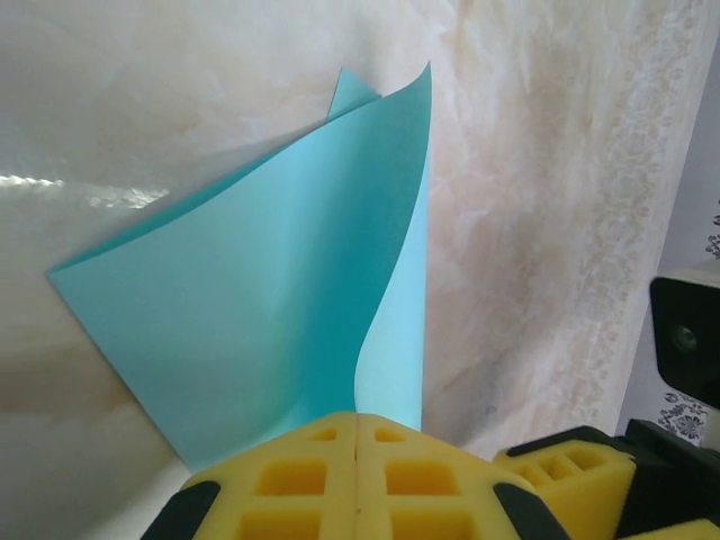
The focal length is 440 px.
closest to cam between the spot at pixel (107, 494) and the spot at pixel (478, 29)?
The spot at pixel (107, 494).
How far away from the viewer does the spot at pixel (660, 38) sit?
298 mm.
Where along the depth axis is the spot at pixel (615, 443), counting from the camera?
140 mm.
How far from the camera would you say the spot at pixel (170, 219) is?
77 mm.
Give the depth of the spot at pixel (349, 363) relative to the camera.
112 mm.
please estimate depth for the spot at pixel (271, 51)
84 mm.
